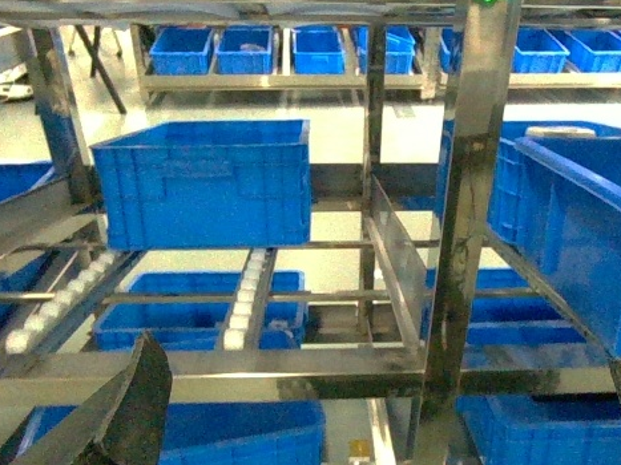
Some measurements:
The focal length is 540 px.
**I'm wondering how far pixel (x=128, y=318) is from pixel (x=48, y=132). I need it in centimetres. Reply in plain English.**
The distance of pixel (x=48, y=132) from pixel (x=128, y=318) is about 42.5 cm.

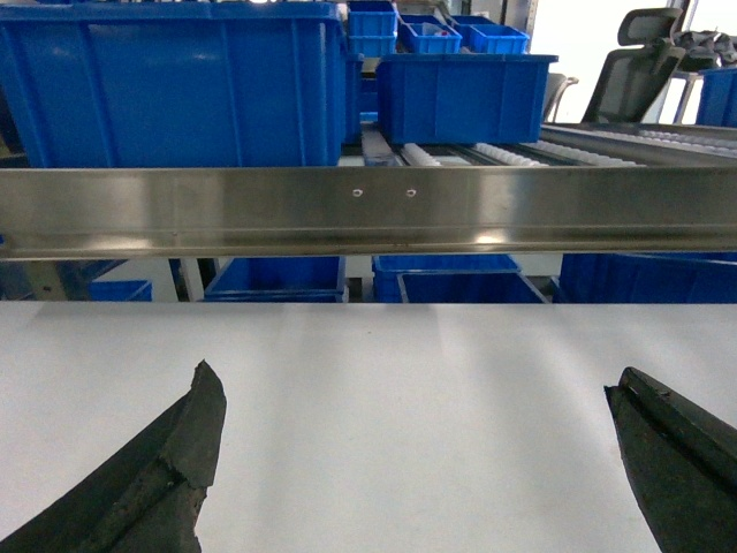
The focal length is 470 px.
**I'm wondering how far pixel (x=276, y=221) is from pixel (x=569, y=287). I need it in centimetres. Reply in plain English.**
The distance of pixel (x=569, y=287) from pixel (x=276, y=221) is about 76.1 cm.

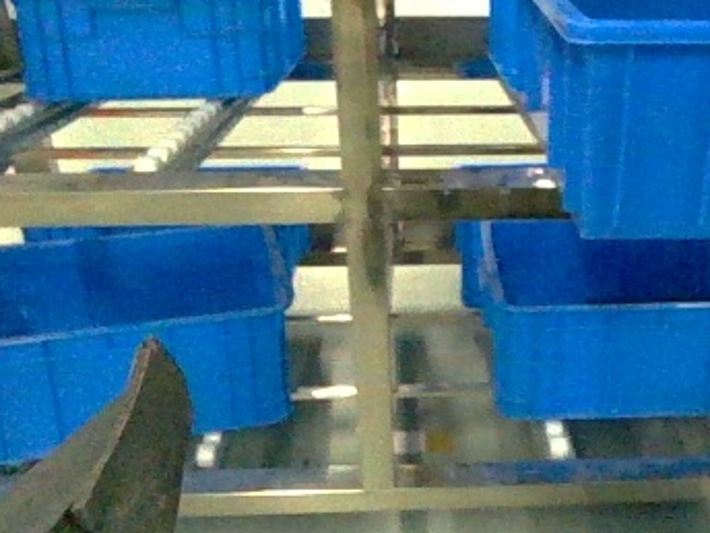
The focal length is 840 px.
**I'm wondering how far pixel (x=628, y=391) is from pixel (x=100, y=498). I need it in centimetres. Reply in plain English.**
The distance of pixel (x=100, y=498) from pixel (x=628, y=391) is about 106.6 cm.

